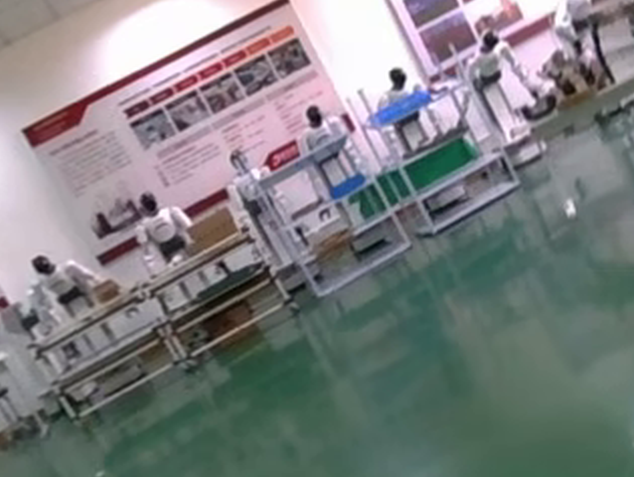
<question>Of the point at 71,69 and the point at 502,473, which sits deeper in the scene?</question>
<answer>point at 71,69</answer>
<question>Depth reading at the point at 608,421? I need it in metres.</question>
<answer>2.46</answer>
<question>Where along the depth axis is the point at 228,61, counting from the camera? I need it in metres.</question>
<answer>7.76</answer>
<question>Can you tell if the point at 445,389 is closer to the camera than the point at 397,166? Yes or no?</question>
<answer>Yes</answer>
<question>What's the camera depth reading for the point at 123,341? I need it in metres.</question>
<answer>6.46</answer>
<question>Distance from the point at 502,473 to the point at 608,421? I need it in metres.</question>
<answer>0.38</answer>
